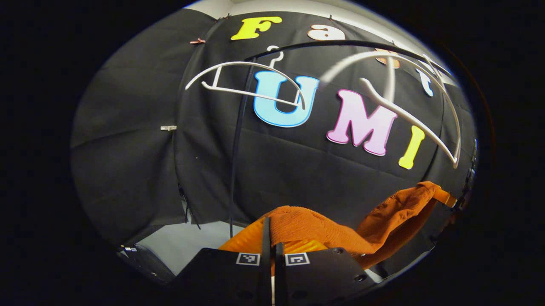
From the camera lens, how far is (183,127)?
2.385 feet

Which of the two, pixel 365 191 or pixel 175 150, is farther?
pixel 175 150

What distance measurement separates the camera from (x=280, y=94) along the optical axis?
22.25 inches

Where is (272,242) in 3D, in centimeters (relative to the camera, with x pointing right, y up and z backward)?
(0.0, -7.5, -8.4)

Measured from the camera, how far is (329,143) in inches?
22.83

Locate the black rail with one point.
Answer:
(340, 43)

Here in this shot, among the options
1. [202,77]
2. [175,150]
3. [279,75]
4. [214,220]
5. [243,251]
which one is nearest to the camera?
[243,251]

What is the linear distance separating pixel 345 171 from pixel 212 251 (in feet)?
2.202

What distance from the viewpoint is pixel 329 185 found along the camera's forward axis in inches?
25.39

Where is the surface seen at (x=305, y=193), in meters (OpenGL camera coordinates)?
(0.183, -0.233, -0.703)

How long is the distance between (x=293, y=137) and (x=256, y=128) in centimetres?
19.5

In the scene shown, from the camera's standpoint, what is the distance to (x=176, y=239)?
0.725m

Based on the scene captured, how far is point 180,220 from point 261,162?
1.027m

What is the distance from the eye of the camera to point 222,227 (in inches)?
40.84

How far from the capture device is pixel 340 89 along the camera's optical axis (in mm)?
505

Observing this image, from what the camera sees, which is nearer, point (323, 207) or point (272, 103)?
point (272, 103)

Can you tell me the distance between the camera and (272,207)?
0.835 m

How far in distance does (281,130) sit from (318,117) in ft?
0.620
